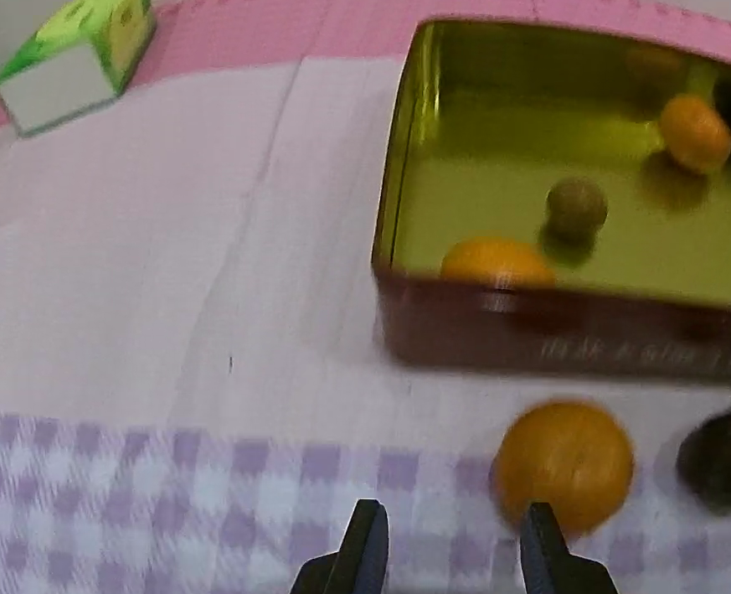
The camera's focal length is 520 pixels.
- In this picture, how far from the camera is the surface at column 297, row 297 in inches? Leave out the unit.
= 8.0
- the depth at the surface at column 367, row 587 in inches? Leave out the unit.
= 3.5
- distance camera the surface at column 229, row 241
Answer in inches. Leave out the unit.
= 8.9
- Depth to the surface at column 101, row 67, please. Answer in inches. Leave out the unit.
= 12.2
- The surface at column 362, row 202 vs the surface at column 343, row 415: is the first one nearer the camera?
= Nope.
- Estimate the real-world distance between the surface at column 297, row 297 and the surface at column 101, row 67. Answer in inches. Leave out the unit.
= 10.1
- Work out how far the surface at column 712, row 393 is from the camera's viewpoint. Answer in inches. Leave out the unit.
= 6.3
